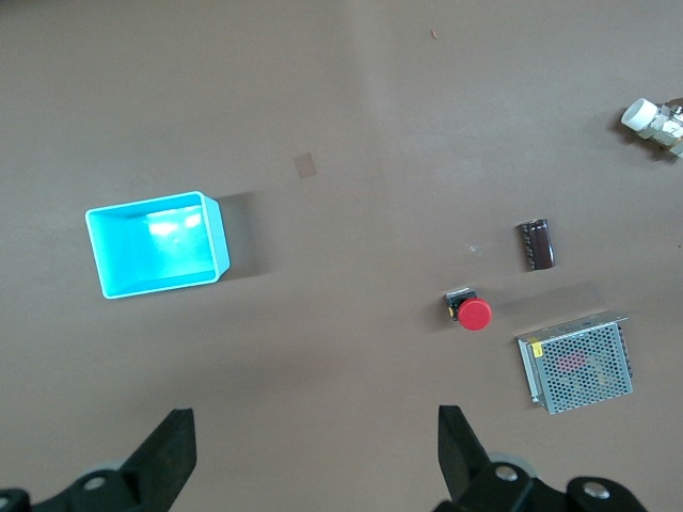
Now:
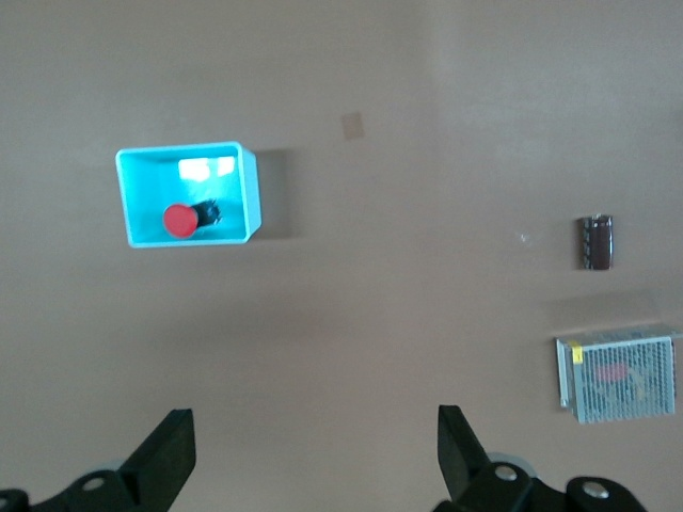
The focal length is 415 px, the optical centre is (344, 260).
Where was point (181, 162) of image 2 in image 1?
[149, 216]
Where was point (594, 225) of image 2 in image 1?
[532, 229]
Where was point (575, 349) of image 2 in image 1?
[535, 344]
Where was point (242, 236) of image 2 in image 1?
[212, 276]
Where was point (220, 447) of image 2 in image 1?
[211, 492]
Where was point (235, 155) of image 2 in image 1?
[199, 203]
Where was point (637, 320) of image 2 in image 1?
[586, 311]
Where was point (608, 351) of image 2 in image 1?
[564, 342]
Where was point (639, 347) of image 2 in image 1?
[591, 334]
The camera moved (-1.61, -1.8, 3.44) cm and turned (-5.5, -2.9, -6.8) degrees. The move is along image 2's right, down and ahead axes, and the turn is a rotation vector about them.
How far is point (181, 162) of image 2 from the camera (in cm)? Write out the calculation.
Same point in image 1: (149, 216)
Lens distortion: small
With the camera's turn undone = (149, 216) rotated by (5.5, 2.9, 6.8) degrees = (180, 155)
Parallax in y = 155 − 162 = -7 px, too small to triangulate
Depth ≈ 52.2 cm
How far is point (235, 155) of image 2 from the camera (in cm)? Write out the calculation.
Same point in image 1: (199, 203)
Lens distortion: small
With the camera's turn undone = (199, 203) rotated by (5.5, 2.9, 6.8) degrees = (230, 147)
Parallax in y = 147 − 155 = -8 px, too small to triangulate
Depth ≈ 50.1 cm
